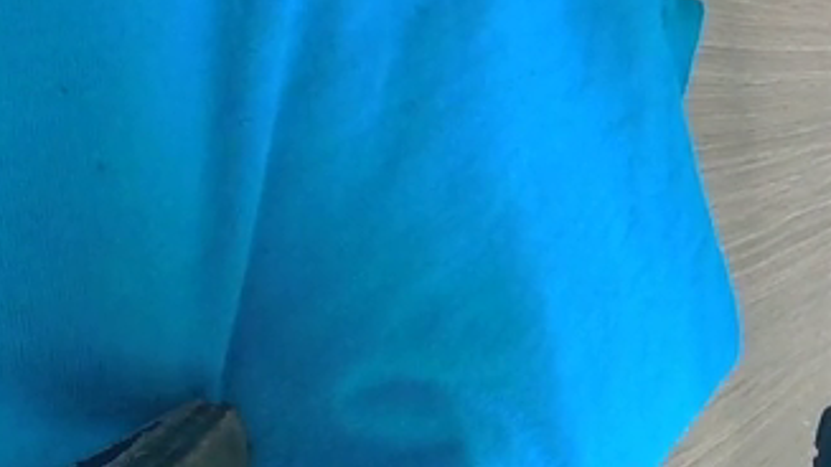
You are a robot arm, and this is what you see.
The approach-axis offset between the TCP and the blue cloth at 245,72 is 3 cm.
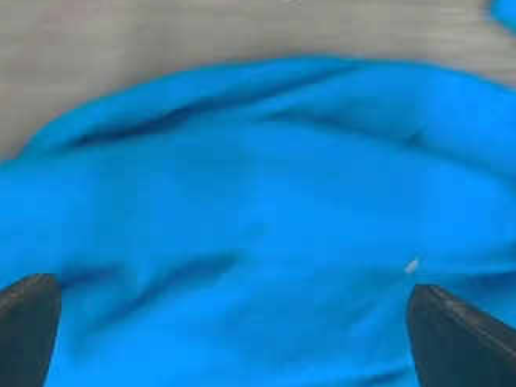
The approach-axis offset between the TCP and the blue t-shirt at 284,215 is 11 cm.
